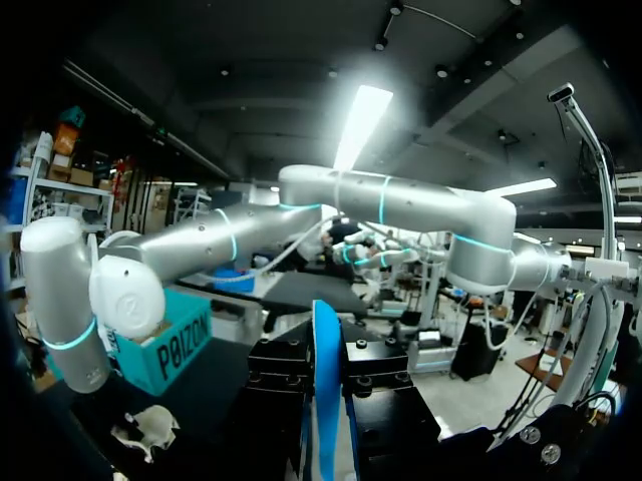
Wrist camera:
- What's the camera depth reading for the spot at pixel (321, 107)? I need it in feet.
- around 8.5 ft
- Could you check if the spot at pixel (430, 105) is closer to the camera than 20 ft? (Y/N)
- Y
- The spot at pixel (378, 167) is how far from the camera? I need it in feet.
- around 15.8 ft
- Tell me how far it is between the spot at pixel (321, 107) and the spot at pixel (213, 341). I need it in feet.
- around 10.1 ft
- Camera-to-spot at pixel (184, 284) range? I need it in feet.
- around 4.6 ft
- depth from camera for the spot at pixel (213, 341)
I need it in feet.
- around 2.2 ft
